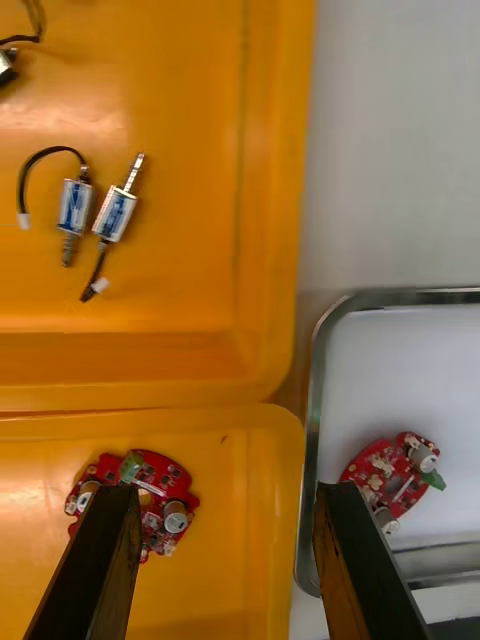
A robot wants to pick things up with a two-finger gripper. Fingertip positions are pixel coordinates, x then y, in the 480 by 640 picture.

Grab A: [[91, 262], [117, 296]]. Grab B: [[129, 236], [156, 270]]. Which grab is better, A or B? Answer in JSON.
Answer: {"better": "A", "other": "misses"}

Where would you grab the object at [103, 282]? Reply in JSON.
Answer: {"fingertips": [[82, 266], [115, 300]]}

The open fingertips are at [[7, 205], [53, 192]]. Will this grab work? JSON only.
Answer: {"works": true}

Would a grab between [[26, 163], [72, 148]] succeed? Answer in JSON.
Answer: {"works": false, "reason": "misses"}

